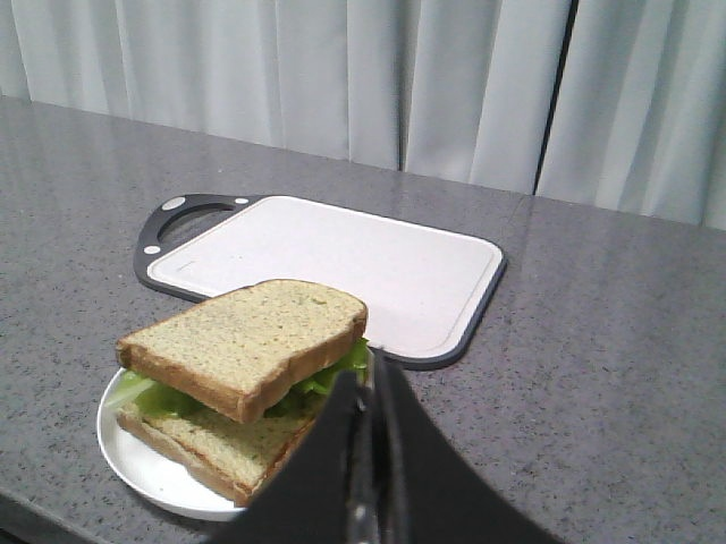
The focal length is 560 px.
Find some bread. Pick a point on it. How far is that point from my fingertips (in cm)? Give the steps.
Where the fingertips would meet: at (373, 412), depth: about 11.7 cm
Bread: at (235, 351), depth: about 33.0 cm
Forward = object depth - fingertip depth = 33.0 - 11.7 = 21.3 cm
Right of the fingertips: about -7.6 cm
Down from the fingertips: about 2.3 cm
Straight-line distance = sqrt(forward^2 + right^2 + down^2) = sqrt(21.3^2 + (-7.6)^2 + 2.3^2) = 22.7 cm
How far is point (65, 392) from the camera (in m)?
0.390
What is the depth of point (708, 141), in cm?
65.7
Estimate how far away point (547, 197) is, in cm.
76.4
